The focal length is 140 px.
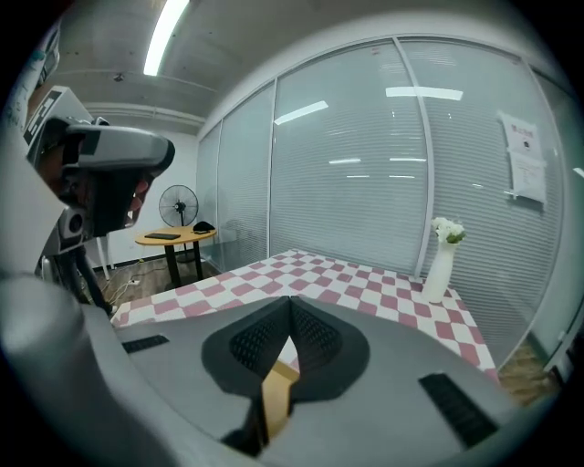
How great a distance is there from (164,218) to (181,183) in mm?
719

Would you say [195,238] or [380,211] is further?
[195,238]

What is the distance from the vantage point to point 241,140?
1307 mm

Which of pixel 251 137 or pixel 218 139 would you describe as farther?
pixel 218 139

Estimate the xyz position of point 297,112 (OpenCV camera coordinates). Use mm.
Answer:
(36, -908, 875)

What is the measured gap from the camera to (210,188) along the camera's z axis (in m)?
1.872

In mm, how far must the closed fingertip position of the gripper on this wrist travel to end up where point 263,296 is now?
399

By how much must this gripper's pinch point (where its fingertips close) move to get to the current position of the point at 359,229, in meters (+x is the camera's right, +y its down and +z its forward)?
(0.391, -0.056, 0.641)

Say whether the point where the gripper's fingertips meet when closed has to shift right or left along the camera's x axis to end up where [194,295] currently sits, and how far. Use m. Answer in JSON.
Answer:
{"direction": "left", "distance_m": 0.343}

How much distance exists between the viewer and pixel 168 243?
982 mm

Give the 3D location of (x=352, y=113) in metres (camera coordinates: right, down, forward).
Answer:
(0.365, -0.717, 0.658)

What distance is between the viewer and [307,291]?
0.498m

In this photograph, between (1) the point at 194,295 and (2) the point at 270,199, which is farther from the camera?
(2) the point at 270,199

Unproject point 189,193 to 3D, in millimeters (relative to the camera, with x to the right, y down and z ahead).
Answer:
(-1978, -689, 2216)

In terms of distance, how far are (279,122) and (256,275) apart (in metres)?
1.177

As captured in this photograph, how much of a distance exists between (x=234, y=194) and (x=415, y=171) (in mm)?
1600

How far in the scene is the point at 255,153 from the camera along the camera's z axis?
1.192 meters

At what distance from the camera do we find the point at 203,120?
1.911 m

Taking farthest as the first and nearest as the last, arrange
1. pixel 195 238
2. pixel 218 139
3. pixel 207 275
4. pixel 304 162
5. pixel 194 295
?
pixel 207 275
pixel 218 139
pixel 195 238
pixel 304 162
pixel 194 295

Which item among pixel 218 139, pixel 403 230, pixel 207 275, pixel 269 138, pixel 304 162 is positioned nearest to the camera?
pixel 403 230

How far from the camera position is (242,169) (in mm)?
1333

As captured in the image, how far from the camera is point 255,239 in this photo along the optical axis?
4.333ft

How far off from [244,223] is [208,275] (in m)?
1.197

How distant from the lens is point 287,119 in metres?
0.935

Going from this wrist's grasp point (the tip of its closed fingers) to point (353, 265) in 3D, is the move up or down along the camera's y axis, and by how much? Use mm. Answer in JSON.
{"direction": "down", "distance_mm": 149}

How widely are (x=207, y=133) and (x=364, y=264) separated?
2.917m

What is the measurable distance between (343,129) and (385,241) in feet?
2.342
